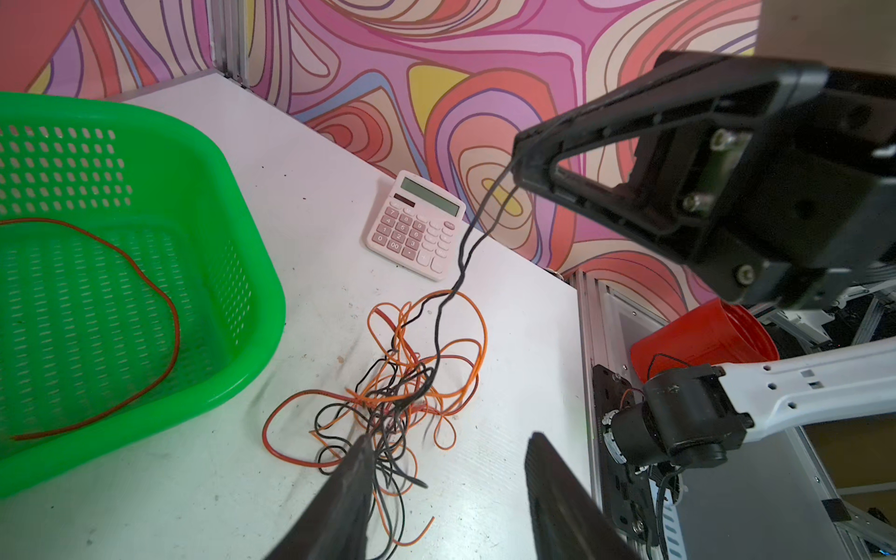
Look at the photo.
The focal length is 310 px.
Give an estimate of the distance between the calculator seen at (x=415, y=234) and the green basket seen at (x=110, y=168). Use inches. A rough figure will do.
12 in
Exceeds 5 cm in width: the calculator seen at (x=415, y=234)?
Yes
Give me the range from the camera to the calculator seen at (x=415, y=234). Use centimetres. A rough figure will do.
45 cm
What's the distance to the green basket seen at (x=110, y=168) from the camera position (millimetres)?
277 mm
